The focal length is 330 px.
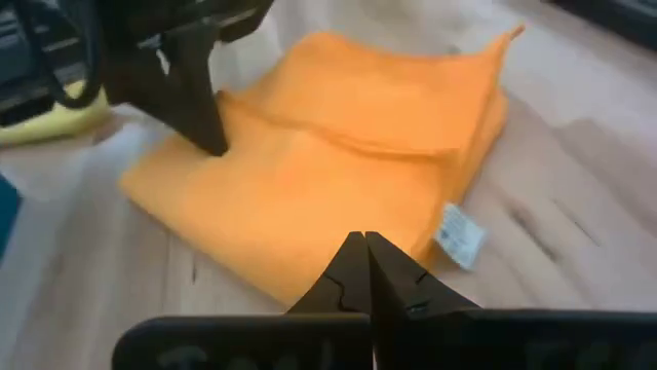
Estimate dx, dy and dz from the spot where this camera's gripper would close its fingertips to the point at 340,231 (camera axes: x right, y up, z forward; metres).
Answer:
(-0.005, -0.004, 0.057)

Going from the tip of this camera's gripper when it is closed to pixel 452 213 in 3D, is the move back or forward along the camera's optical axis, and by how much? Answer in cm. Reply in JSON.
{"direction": "forward", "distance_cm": 4.8}

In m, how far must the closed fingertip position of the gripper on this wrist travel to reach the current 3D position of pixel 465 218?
0.073

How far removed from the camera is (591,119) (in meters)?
0.190

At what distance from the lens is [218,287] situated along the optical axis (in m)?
0.165

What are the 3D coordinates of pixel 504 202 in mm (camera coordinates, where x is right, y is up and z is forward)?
(87, -8, 165)

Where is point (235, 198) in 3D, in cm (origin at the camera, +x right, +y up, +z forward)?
(-5.5, -0.7, 19.5)

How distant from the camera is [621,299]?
0.127 metres

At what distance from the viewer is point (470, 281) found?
143 mm

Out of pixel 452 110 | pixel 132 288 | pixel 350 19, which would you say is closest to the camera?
pixel 132 288

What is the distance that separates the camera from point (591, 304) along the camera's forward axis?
0.128 m

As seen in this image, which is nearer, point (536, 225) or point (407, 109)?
point (536, 225)

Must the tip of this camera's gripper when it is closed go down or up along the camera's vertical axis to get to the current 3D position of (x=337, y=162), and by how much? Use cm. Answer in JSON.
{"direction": "up", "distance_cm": 3.3}

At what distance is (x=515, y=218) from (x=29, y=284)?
268 mm

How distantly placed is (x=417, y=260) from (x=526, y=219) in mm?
58

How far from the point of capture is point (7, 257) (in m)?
0.209

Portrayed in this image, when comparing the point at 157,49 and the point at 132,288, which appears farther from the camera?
the point at 157,49

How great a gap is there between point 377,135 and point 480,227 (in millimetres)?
81

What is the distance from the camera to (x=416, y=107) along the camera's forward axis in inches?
8.41

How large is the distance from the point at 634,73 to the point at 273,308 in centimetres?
25.8

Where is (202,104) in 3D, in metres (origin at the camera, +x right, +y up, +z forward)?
(-0.082, 0.053, 0.215)

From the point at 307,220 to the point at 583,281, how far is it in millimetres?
123

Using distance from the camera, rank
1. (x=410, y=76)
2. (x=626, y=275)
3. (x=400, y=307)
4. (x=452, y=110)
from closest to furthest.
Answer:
(x=400, y=307)
(x=626, y=275)
(x=452, y=110)
(x=410, y=76)

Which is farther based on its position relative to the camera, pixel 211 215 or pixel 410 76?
pixel 410 76

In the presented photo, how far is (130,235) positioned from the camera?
200mm

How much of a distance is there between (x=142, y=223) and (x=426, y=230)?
169 millimetres

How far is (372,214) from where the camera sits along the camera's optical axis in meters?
0.170
